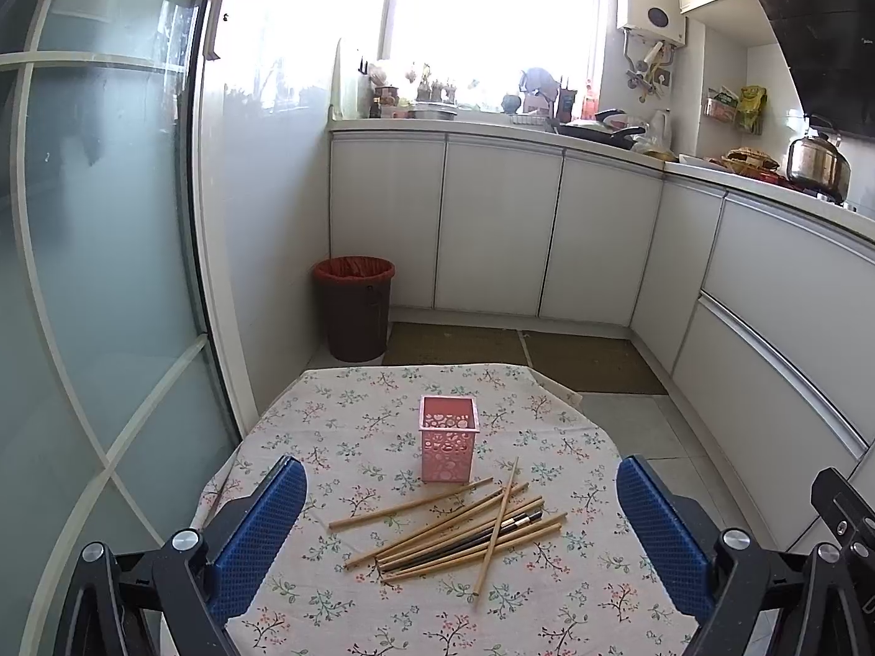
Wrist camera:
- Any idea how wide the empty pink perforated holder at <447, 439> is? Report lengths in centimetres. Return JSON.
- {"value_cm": 6.9}
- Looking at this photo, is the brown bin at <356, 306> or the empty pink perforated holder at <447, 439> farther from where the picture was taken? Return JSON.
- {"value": "brown bin"}
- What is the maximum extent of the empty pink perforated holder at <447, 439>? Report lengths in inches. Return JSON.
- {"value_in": 4.9}
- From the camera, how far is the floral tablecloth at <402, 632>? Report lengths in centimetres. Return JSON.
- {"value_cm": 32.5}
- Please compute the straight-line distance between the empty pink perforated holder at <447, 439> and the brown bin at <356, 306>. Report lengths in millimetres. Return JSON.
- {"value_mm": 772}
